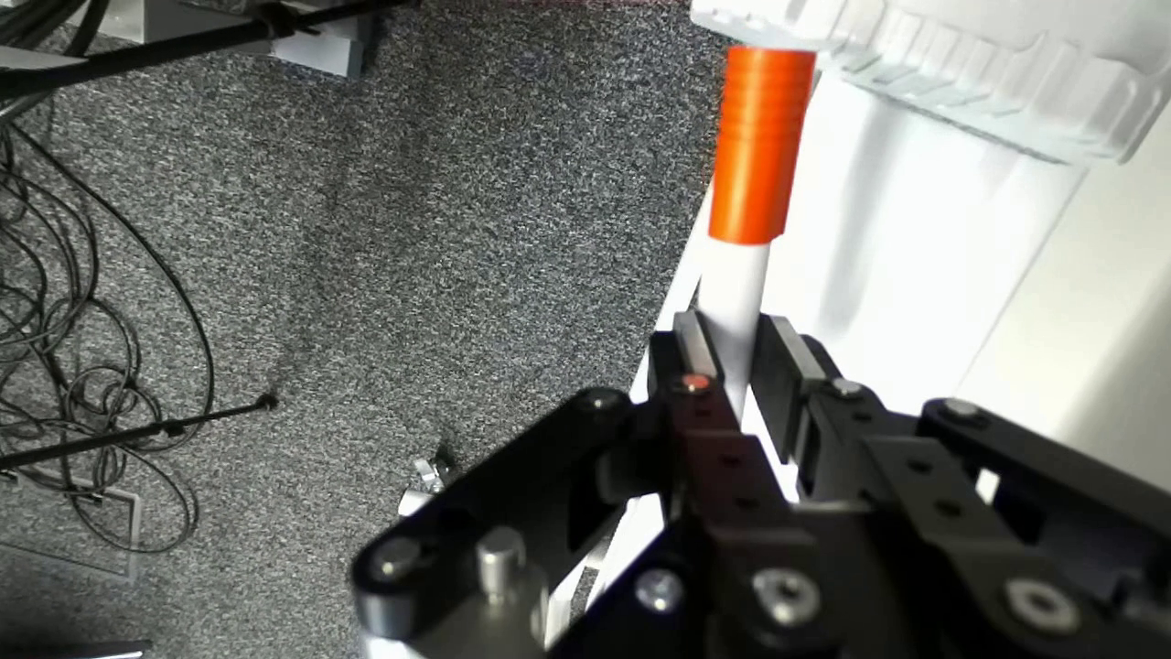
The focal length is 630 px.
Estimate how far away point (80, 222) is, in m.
0.965
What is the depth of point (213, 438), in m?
1.095
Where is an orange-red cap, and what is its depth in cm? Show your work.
Location: (770, 74)
Edge pixels: (747, 244), (772, 49)
Span in the image = sqrt((772 - 747)**2 + (244 - 49)**2) = 197 px
True span ~ 4.5 cm
Distance from the camera = focal length * true span / span in the image = 630 * 4.5 / 197 = 14.4 cm
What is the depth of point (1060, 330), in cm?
52.4
